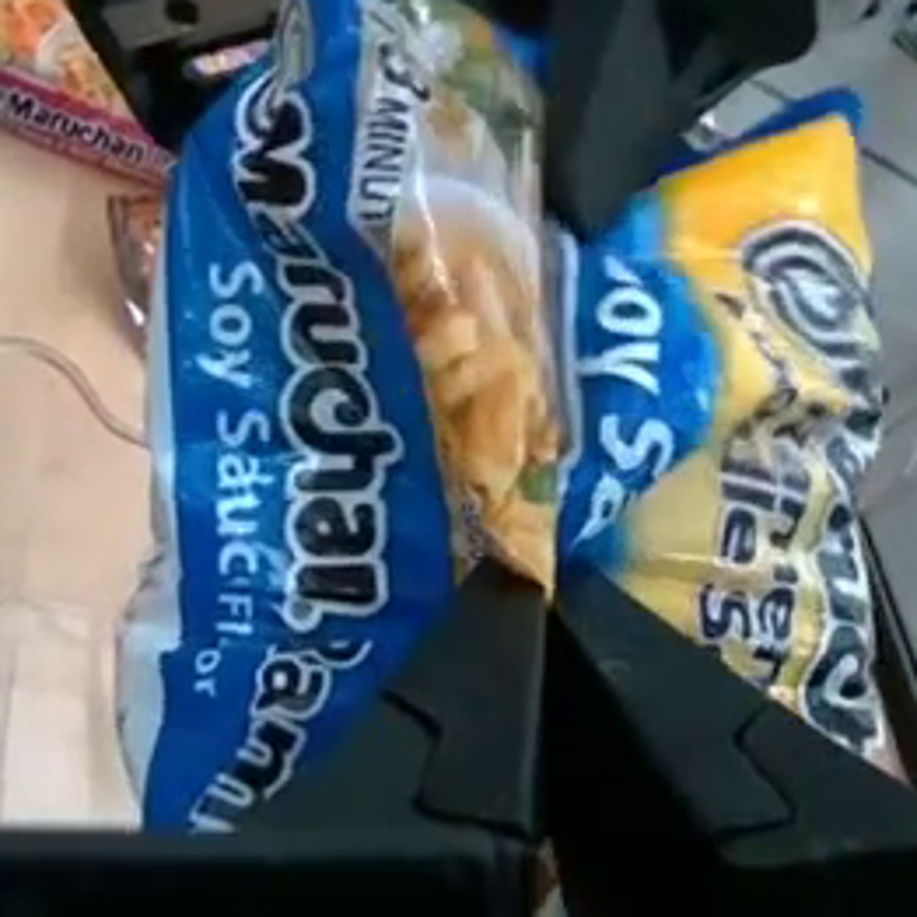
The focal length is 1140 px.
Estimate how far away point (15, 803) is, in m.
0.310
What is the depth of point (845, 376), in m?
0.135
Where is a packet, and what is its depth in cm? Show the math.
Position in the image: (351, 407)
Edge pixels: (153, 308), (547, 340)
Size in pixels = √((547 − 153)² + (340 − 308)²) = 395 px
Physical size ≈ 4.1 cm
Distance = focal length × physical size / size in pixels = 1140 × 4.1 / 395 = 11.8 cm
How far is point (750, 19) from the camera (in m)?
0.180
